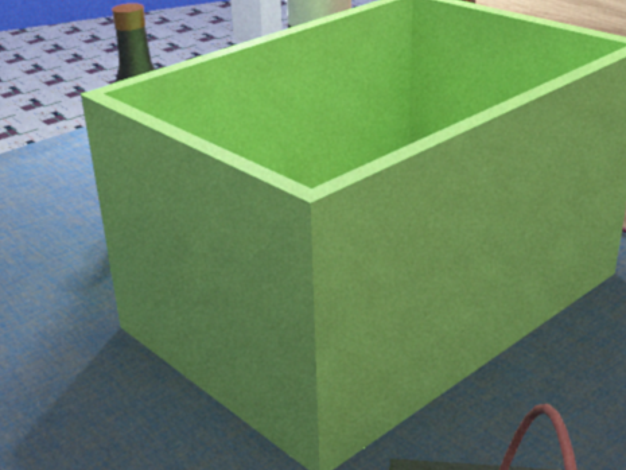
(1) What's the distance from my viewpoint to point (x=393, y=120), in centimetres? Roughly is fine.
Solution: Somewhere near 95 cm.
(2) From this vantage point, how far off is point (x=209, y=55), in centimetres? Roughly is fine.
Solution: The camera is 76 cm from point (x=209, y=55).
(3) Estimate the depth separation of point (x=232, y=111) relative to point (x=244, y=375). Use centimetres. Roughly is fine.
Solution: Close to 13 cm.
